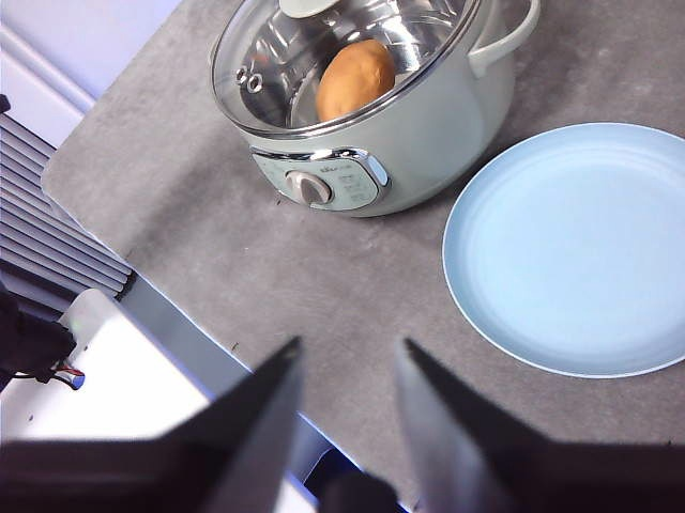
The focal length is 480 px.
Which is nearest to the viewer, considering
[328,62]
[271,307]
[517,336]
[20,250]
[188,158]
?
[517,336]

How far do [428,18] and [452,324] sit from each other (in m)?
0.270

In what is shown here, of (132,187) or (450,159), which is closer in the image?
(450,159)

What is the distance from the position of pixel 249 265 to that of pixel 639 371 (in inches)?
13.77

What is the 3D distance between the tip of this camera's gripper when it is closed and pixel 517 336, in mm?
250

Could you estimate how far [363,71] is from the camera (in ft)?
1.299

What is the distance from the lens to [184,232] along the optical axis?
0.561 meters

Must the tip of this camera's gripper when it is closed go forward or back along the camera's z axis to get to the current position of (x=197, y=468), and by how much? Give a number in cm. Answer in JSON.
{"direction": "back", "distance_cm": 8.0}

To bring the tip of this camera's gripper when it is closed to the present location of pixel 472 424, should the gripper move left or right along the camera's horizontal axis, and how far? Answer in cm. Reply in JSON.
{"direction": "right", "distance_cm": 2.2}

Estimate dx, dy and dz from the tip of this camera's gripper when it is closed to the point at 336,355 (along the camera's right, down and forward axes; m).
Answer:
(-0.012, 0.060, 0.278)

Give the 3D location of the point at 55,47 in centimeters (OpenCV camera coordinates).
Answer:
(-74.5, -52.4, 121.6)

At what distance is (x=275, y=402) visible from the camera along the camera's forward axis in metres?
0.092

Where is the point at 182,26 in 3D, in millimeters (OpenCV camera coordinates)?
(-271, -369, 780)

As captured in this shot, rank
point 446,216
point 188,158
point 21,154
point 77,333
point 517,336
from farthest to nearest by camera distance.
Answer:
point 21,154 > point 188,158 > point 77,333 > point 446,216 > point 517,336

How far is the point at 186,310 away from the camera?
0.505 meters

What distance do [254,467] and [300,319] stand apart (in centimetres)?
37.3

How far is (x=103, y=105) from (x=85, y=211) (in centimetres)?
21.3

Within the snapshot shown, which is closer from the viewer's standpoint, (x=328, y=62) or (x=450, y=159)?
(x=450, y=159)

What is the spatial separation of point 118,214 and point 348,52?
38.9cm

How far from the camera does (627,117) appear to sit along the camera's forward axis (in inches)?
15.64

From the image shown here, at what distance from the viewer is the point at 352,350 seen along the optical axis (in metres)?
0.407

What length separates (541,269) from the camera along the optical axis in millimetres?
367

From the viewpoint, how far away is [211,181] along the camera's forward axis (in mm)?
581

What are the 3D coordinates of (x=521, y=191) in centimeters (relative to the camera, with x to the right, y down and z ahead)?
(14.1, -5.2, 39.9)

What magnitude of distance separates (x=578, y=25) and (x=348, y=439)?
0.431 m

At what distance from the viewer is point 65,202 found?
690mm

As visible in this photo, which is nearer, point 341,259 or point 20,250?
point 341,259
